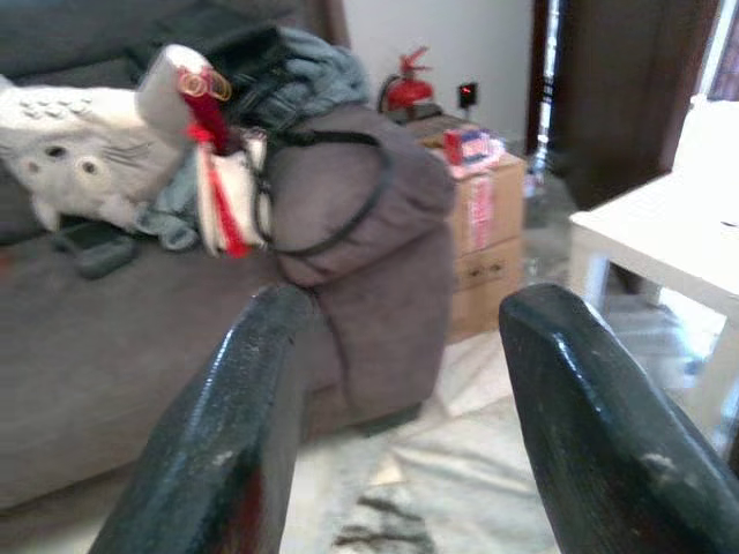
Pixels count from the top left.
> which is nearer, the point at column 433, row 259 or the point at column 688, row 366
The point at column 433, row 259.
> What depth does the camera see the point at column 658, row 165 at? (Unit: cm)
99.3 cm.
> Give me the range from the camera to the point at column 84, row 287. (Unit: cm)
75.0 cm.
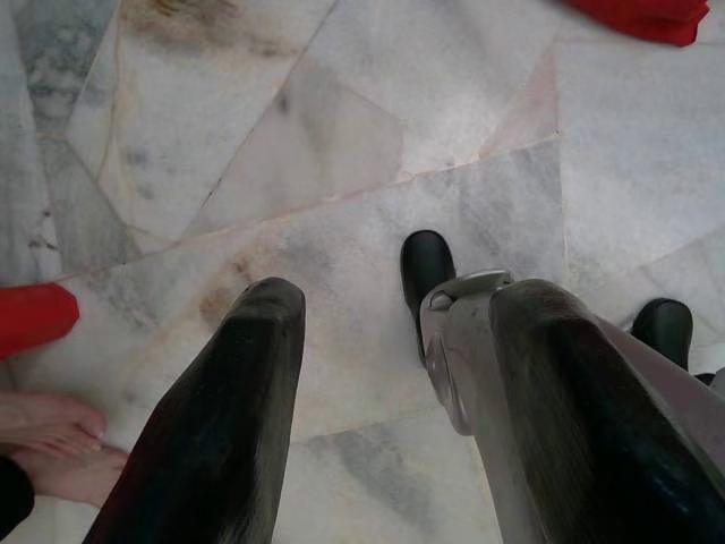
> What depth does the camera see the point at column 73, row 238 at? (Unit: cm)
64.3 cm.
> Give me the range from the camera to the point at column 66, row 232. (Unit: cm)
64.3 cm.
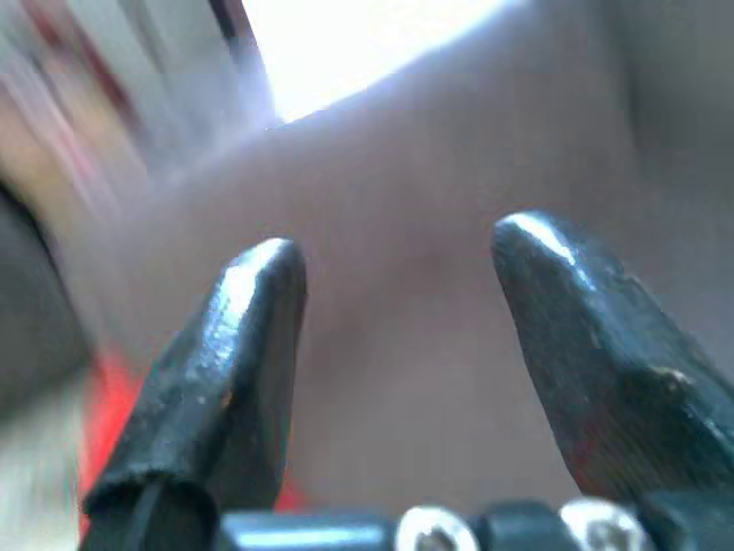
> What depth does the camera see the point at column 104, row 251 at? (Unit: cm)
32.5 cm.
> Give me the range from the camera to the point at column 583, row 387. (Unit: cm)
6.5 cm.
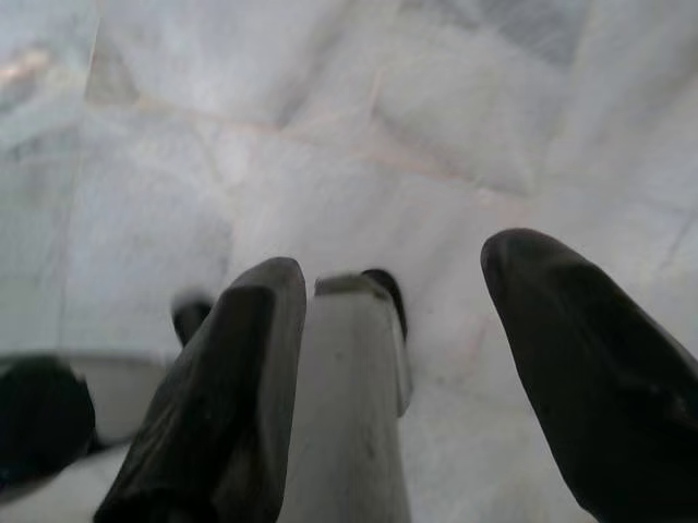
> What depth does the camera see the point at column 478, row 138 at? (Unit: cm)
61.5 cm.
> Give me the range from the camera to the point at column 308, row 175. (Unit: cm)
64.0 cm.
